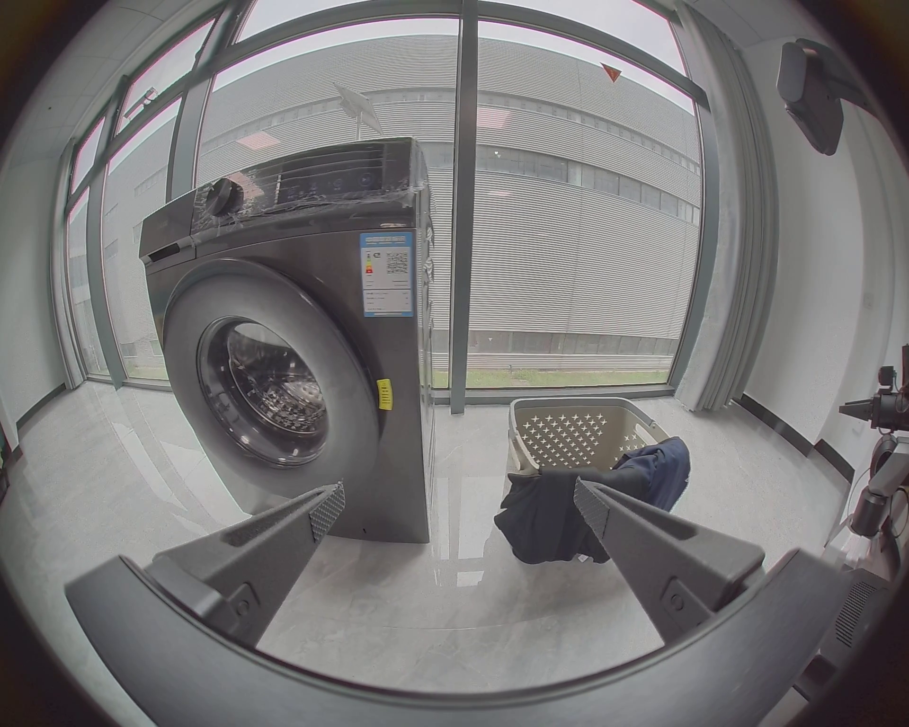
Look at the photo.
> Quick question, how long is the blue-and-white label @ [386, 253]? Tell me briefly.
10.8 cm.
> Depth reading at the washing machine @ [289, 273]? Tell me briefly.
Somewhere near 29.0 cm.
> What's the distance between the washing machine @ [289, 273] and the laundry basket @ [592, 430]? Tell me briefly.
It's about 79.3 cm.
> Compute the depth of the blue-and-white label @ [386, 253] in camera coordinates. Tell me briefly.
28.8 cm.
